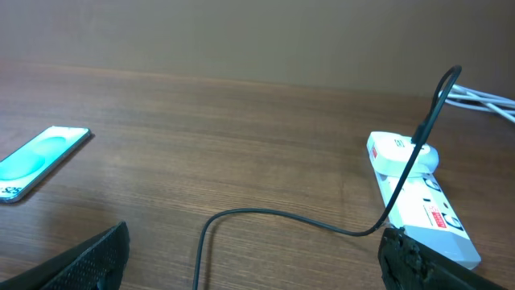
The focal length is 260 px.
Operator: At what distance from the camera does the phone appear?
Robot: I'd say 324mm.
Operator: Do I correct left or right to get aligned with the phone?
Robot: Should be left.
